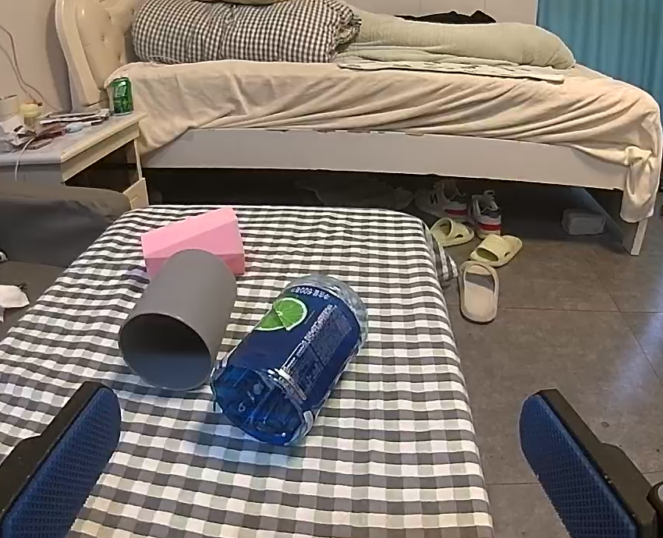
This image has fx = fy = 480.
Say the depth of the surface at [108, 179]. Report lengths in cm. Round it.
~137 centimetres
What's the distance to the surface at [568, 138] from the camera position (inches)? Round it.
~54 inches
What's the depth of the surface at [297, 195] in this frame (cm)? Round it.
~191 centimetres
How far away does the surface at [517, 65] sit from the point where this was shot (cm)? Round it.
~178 centimetres
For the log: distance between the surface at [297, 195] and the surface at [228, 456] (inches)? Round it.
~66 inches
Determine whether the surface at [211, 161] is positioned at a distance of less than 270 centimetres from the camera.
Yes
